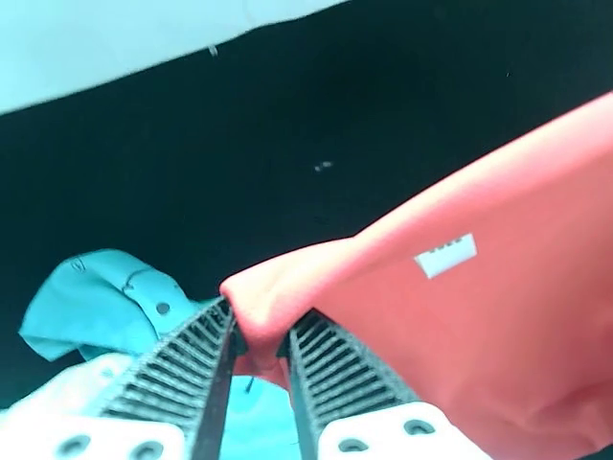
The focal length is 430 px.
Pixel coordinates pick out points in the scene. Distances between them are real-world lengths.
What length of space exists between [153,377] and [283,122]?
0.286m

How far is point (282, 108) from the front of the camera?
0.346 m

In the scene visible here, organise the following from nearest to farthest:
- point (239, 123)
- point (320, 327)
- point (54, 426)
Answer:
point (54, 426) < point (320, 327) < point (239, 123)

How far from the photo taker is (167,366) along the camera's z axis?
0.305 feet

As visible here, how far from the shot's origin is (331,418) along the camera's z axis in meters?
0.084

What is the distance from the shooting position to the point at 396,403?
0.085 metres

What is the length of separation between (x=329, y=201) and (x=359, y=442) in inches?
11.51

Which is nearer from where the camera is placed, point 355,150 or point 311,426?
point 311,426

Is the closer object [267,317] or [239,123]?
[267,317]

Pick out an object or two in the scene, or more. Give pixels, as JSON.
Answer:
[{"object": "teal shirt", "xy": [95, 302]}, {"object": "red shirt", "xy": [479, 317]}]

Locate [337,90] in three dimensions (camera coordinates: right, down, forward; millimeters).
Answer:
(25, -113, 342)

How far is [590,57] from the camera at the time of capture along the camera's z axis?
0.324 meters

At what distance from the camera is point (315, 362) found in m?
0.100

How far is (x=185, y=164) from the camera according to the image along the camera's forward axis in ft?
1.165

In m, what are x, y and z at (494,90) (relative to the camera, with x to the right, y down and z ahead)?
(0.146, -0.111, 0.337)

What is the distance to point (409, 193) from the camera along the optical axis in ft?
1.154

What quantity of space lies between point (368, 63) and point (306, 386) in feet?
0.975

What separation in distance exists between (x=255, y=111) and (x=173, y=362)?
281mm
